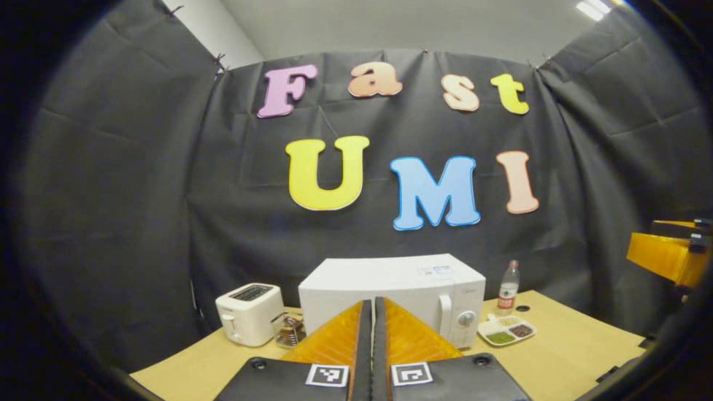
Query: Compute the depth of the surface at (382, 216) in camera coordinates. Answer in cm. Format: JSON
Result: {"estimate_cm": 90.0}
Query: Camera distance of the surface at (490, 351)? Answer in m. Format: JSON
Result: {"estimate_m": 0.427}
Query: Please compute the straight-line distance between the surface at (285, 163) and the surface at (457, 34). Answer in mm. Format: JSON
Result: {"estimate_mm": 2347}
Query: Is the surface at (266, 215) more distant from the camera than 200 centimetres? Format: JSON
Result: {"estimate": false}
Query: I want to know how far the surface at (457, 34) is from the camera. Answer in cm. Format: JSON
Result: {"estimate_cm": 167.0}
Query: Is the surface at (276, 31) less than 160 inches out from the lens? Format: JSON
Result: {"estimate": true}
